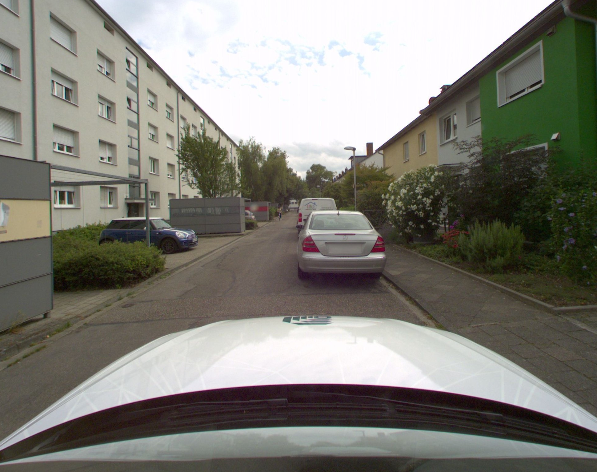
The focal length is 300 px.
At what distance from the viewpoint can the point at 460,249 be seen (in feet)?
21.8

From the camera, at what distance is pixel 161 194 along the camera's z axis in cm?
2621

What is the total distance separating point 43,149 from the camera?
14.0m

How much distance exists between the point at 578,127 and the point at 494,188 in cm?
215

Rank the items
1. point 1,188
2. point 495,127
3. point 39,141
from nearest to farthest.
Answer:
point 1,188
point 495,127
point 39,141

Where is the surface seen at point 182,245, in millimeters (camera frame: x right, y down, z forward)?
(-4488, 306, 11737)

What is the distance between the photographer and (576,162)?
6.70 metres

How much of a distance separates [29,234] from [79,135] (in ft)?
51.5

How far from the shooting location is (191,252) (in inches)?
462

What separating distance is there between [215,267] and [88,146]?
14630mm

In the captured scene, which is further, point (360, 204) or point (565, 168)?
point (360, 204)

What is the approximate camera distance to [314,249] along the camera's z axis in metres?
5.61

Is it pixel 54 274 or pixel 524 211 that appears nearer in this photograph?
pixel 54 274

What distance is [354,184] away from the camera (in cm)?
1932

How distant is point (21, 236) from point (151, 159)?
23.5 meters

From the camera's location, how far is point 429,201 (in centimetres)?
866

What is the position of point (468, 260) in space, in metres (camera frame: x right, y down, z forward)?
(3.48, 0.47, 6.13)

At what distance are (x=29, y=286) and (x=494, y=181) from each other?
399 inches

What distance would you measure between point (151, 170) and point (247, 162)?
2526 cm

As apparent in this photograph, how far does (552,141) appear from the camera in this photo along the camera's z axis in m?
7.27

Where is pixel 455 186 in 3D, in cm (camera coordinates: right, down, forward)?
(447, -141, 831)

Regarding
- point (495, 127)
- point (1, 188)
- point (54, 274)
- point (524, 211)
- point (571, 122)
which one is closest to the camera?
point (1, 188)

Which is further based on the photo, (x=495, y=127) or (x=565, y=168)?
(x=495, y=127)
